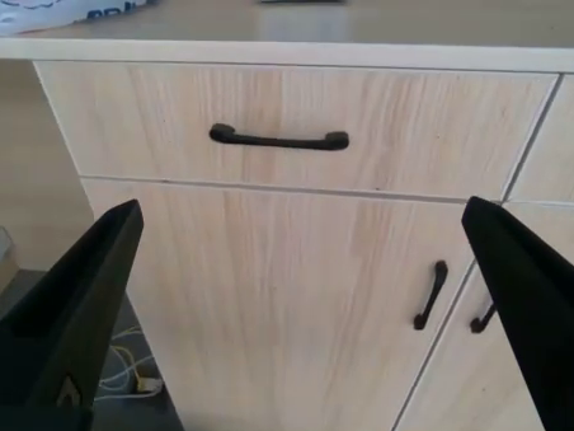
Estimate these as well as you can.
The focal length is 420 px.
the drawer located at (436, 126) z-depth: 37.7 cm
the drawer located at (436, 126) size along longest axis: 44.7 cm
